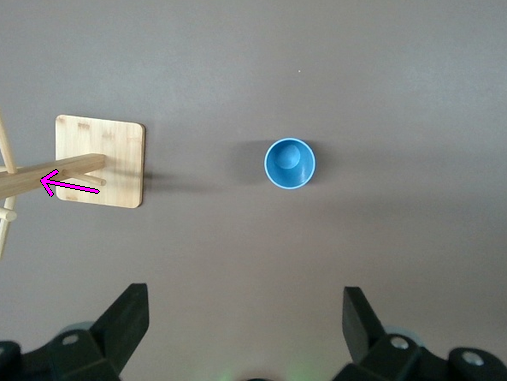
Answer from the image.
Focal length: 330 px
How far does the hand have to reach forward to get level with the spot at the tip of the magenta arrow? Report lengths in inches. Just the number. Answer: 10.8
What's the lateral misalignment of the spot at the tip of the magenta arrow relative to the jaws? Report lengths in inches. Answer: 11.3 to the left
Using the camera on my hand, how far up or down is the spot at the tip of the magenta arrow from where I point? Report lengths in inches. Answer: 1.5 up
